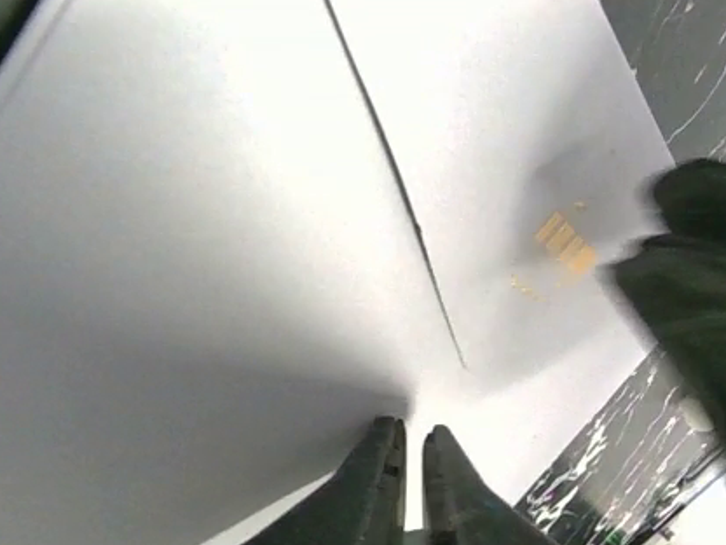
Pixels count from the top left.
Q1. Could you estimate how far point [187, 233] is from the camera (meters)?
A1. 0.086 meters

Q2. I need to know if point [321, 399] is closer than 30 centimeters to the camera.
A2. yes

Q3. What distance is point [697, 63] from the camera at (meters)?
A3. 0.141 meters

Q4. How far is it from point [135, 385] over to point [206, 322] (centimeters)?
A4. 1.2 centimeters

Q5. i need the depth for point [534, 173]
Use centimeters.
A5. 12.5 centimeters

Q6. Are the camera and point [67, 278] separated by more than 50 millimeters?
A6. yes

